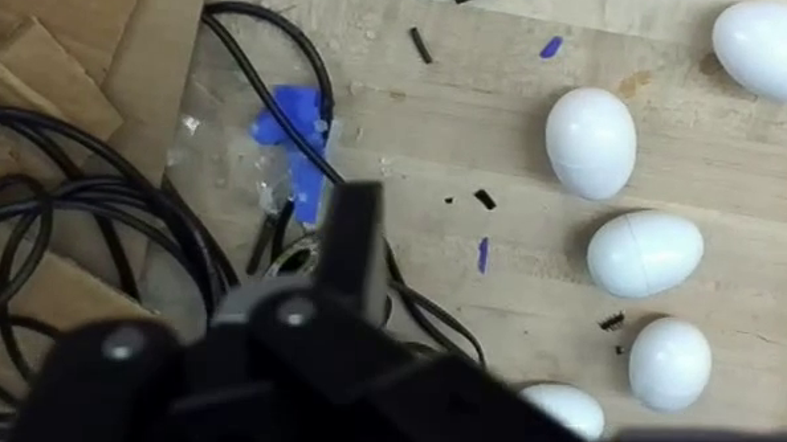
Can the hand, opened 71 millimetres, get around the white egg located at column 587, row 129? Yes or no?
yes
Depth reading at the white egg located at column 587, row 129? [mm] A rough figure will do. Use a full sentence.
Measured from the camera, the white egg located at column 587, row 129 is 477 millimetres away.
